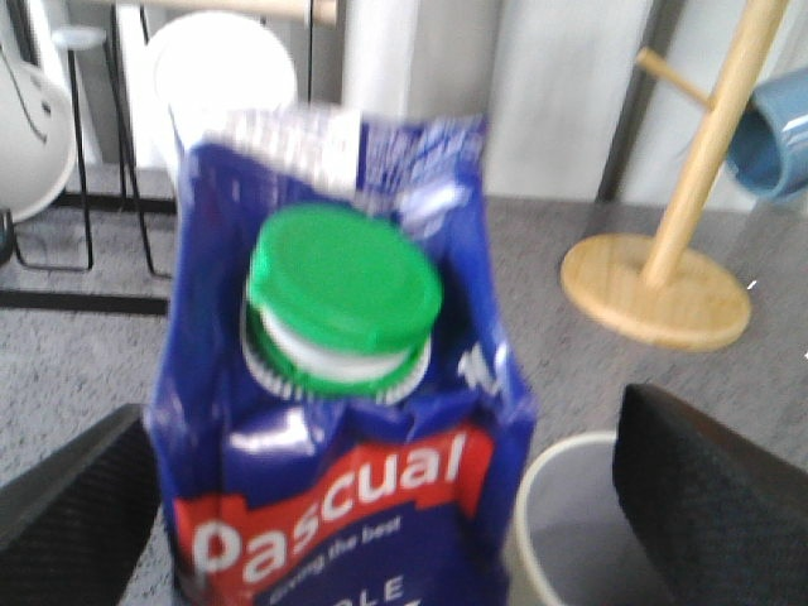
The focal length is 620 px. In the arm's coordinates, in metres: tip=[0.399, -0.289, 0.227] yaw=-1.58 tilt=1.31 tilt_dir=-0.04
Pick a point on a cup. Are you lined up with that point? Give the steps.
Cup: pixel (766, 154)
Spot straight below the gripper: (402, 454)
Offset right in the picture: about 0.229 m
Offset up in the picture: about 0.279 m
Picture right, in the arm's axes = (cos(yaw), sin(yaw)) = (cos(-1.58), sin(-1.58)) = (-0.009, -1.000)
Picture up, in the arm's axes = (-sin(yaw), cos(yaw)) = (1.000, -0.009)
Move = offset right * picture right + offset up * picture up = 0.229 * (-0.009, -1.000) + 0.279 * (1.000, -0.009) = (0.277, -0.232) m
Goal = tip + move = (0.399, -0.289) + (0.277, -0.232) = (0.676, -0.521) m
Distance to move = sqrt(0.277^2 + (-0.232)^2) = 0.361 m
Lined up (within 0.02 m)? 0.361 >= 0.02, so no
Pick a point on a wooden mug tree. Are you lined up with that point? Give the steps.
Wooden mug tree: pixel (660, 293)
Spot straight below the gripper: (402, 454)
Offset right in the picture: about 0.204 m
Offset up in the picture: about 0.276 m
Picture right, in the arm's axes = (cos(yaw), sin(yaw)) = (cos(-1.58), sin(-1.58)) = (-0.009, -1.000)
Picture up, in the arm's axes = (-sin(yaw), cos(yaw)) = (1.000, -0.009)
Move = offset right * picture right + offset up * picture up = 0.204 * (-0.009, -1.000) + 0.276 * (1.000, -0.009) = (0.274, -0.206) m
Goal = tip + move = (0.399, -0.289) + (0.274, -0.206) = (0.673, -0.495) m
Distance to move = sqrt(0.274^2 + (-0.206)^2) = 0.343 m
Lined up (within 0.02 m)? 0.343 >= 0.02, so no
